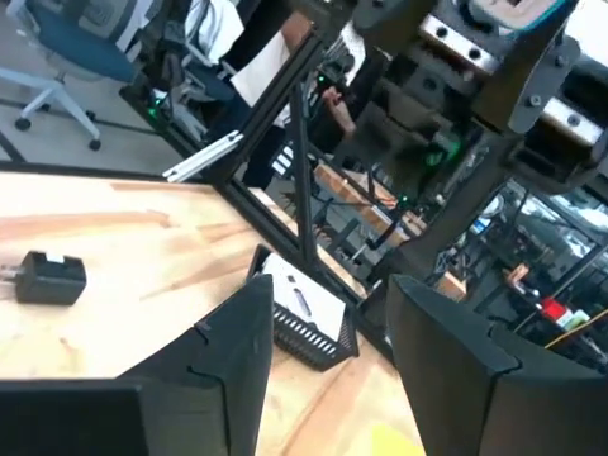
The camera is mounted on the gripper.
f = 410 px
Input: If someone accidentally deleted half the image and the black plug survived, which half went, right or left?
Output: Right.
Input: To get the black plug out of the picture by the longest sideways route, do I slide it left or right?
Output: Right.
